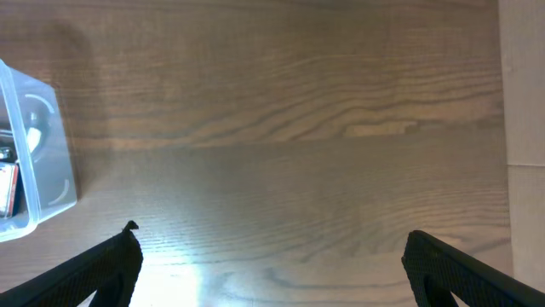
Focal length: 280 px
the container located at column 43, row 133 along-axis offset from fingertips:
25 cm
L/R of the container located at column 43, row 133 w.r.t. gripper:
left
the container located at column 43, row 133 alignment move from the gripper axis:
left: 29 cm; down: 5 cm
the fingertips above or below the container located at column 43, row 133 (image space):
below
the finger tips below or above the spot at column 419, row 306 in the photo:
above
